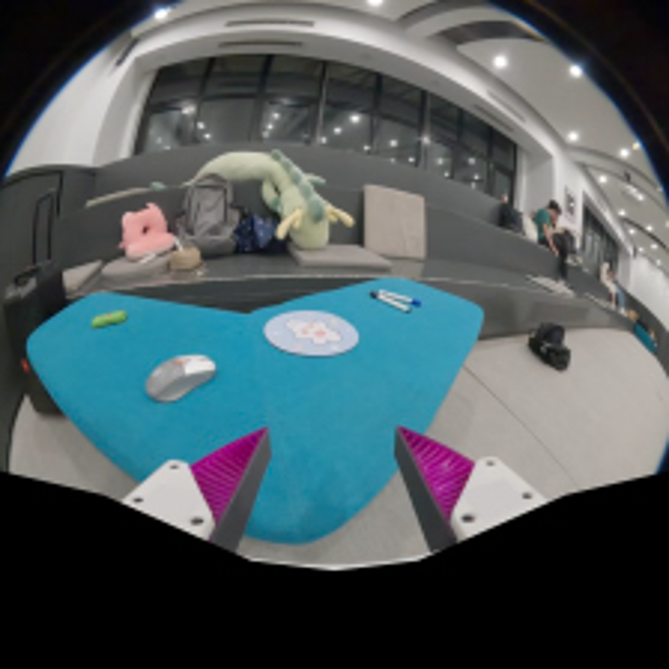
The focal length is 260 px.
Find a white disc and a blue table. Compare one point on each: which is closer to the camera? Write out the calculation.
White disc: at (303, 333), depth ≈ 54.3 cm
Blue table: at (359, 404), depth ≈ 37.1 cm
Depths: 37.1 < 54.3
Closer: blue table
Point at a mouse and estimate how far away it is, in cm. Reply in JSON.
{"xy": [180, 377], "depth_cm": 33.5}
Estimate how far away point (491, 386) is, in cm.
117.4
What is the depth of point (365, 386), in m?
0.41
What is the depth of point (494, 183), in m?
3.33
